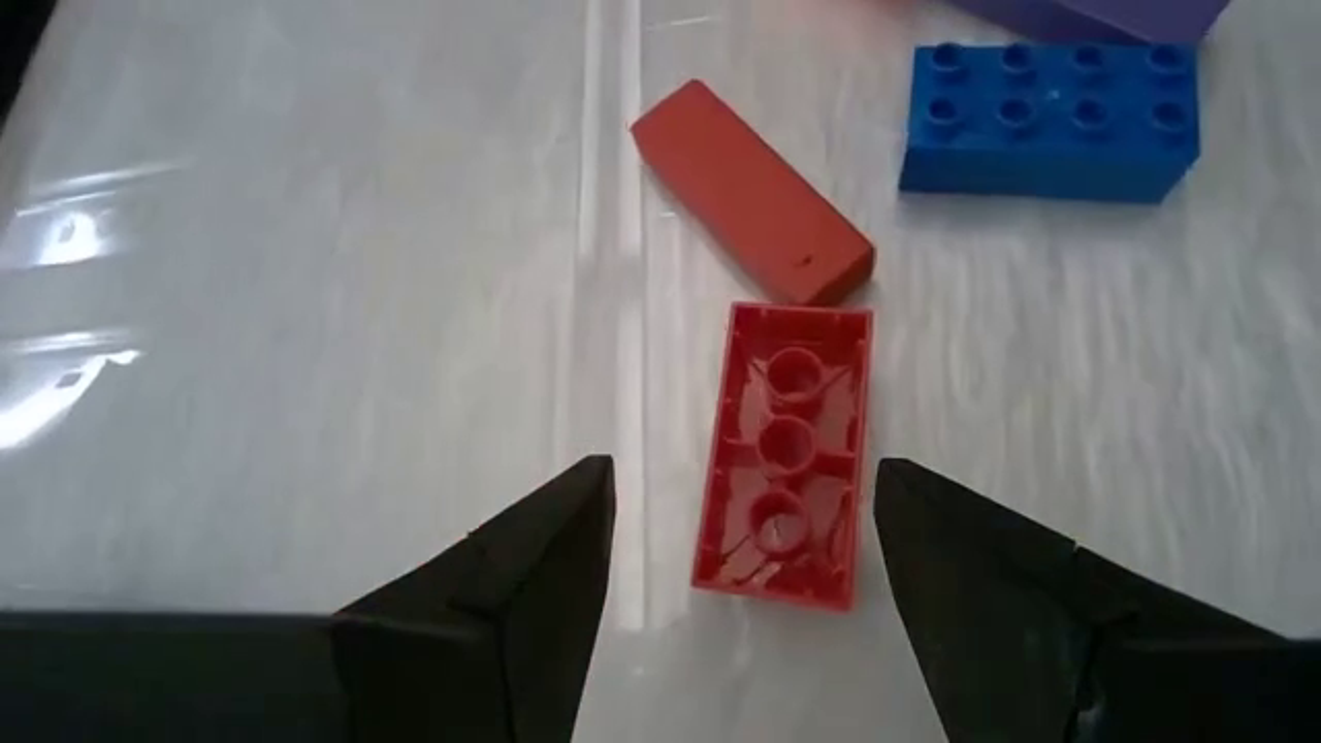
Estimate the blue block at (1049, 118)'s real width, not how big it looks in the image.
About 36 mm across.
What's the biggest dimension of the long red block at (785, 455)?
About 63 mm.
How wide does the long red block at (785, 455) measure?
Roughly 31 mm.
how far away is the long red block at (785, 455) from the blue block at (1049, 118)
It comes to 103 mm.
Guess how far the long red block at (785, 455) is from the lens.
That's 145 mm.
